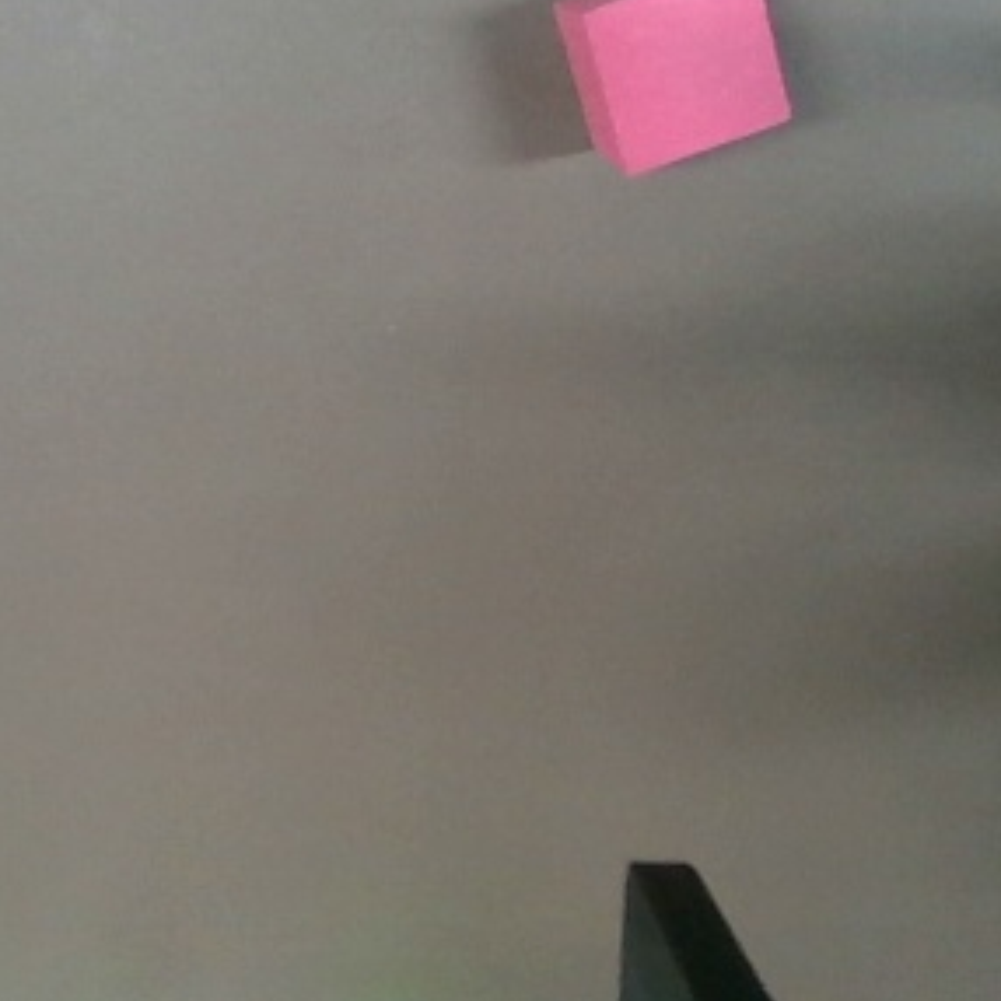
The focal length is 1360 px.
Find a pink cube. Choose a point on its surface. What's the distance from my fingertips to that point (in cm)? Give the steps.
Where the fingertips would meet: pixel (226, 937), depth ≈ 16.4 cm
Pink cube: pixel (670, 43), depth ≈ 45.9 cm
Forward = object depth - fingertip depth = 45.9 - 16.4 = 29.5 cm
Right of the fingertips ≈ 13.2 cm
Down from the fingertips ≈ -19.1 cm
Total distance = sqrt(forward^2 + right^2 + down^2) = sqrt(29.5^2 + 13.2^2 + (-19.1)^2) = 37.5 cm
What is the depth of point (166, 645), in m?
0.610
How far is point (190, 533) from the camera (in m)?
0.590
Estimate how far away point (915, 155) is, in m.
0.529
